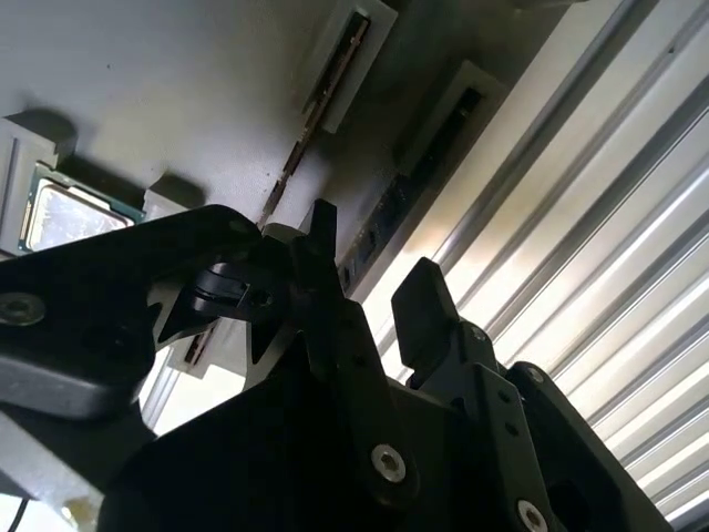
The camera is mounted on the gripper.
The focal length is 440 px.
How far from the spot at pixel <578, 302> is the spot at pixel <273, 200>, in inches? Return JSON.
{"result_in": 5.3}
How far from the spot at pixel <332, 58> is the spot at pixel <40, 65>, in inches? Return JSON.
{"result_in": 3.7}
How far from the spot at pixel <212, 165> is the spot at pixel <564, 134>, in inches? Return JSON.
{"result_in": 4.8}
If you measured from the camera, how much farther would the spot at pixel <273, 200> be than the spot at pixel <596, 489>, in inches? Return JSON.
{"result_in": 3.0}
Checking: how far is the spot at pixel <578, 302> from my camera right now, in inches? Return JSON.
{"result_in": 7.3}
